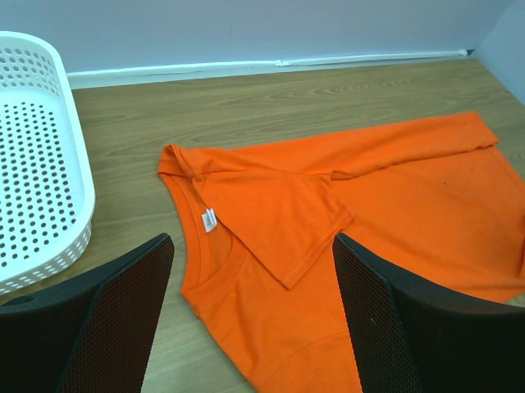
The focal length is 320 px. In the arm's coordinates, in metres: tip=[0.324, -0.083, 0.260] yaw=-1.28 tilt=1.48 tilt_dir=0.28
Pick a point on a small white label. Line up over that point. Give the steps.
Small white label: at (208, 217)
Where the gripper would land: (222, 339)
Offset right in the picture ≈ -0.029 m
Offset up in the picture ≈ 0.147 m
Picture right, in the arm's axes = (cos(yaw), sin(yaw)) = (cos(-1.28), sin(-1.28)) = (0.287, -0.958)
Picture up, in the arm's axes = (-sin(yaw), cos(yaw)) = (0.958, 0.287)
Move = offset right × picture right + offset up × picture up = -0.029 × (0.287, -0.958) + 0.147 × (0.958, 0.287) = (0.133, 0.070) m
Goal = tip + move = (0.324, -0.083) + (0.133, 0.070) = (0.457, -0.013) m
Length of the move = √(0.133² + 0.070²) = 0.150 m
Lined up to begin with (within 0.02 m)? 0.150 ≥ 0.02, so no
